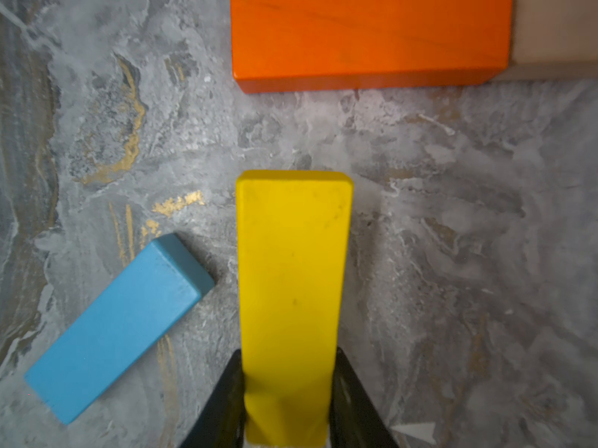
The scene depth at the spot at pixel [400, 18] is 8.1 cm.
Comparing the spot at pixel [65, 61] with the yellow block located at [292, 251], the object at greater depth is the spot at pixel [65, 61].
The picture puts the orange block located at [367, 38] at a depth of 8.2 cm.
